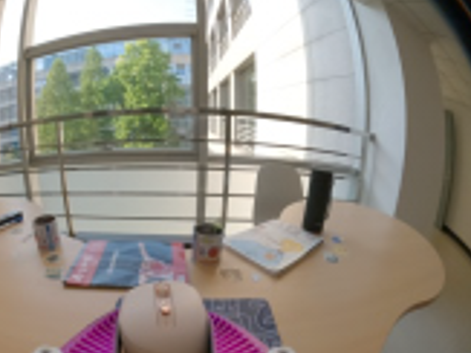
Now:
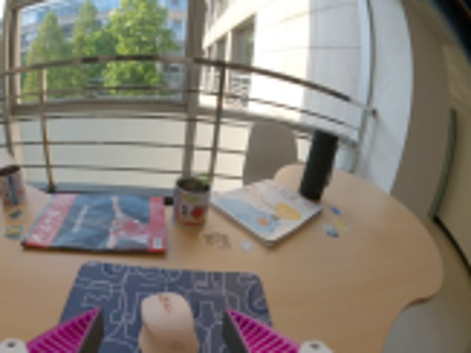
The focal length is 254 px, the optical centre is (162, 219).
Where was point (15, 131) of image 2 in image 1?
[35, 181]
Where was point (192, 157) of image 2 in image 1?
[205, 204]
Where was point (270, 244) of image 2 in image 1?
[276, 274]
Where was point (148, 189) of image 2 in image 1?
[167, 236]
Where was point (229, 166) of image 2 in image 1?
[240, 209]
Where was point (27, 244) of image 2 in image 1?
[68, 283]
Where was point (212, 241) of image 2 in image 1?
[227, 275]
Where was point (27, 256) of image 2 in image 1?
[69, 292]
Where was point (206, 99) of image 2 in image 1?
[215, 147]
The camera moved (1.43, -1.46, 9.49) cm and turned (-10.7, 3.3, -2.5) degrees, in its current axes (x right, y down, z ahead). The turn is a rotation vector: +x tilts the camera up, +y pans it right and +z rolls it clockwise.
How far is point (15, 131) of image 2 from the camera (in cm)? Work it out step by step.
In image 1: (35, 181)
Lens distortion: too large to triangulate
Estimated depth: about 189.4 cm
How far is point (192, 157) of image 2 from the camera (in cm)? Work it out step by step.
In image 1: (205, 204)
Lens distortion: small
With the camera's turn undone = (205, 204) rotated by (10.7, -3.3, 2.5) degrees = (193, 157)
Shift in x = 193 - 192 = 1 px, too small to triangulate
Estimated depth: about 185.9 cm
